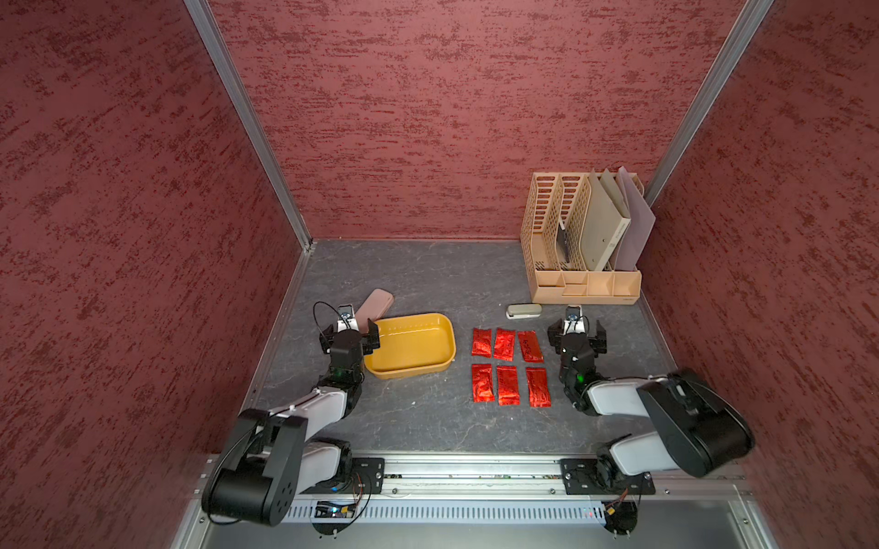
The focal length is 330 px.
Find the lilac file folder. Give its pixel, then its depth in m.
(631, 252), 1.028 m
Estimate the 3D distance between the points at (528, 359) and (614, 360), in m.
0.255
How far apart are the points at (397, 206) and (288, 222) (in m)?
0.387
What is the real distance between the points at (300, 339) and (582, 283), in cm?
88.6
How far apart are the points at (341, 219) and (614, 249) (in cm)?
91.2
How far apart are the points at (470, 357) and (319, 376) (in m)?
0.411
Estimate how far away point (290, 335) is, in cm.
98.5
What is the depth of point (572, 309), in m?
0.784
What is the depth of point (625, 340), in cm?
99.2
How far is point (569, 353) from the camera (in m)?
0.709
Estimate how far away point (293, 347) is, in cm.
97.2
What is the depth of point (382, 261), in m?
1.177
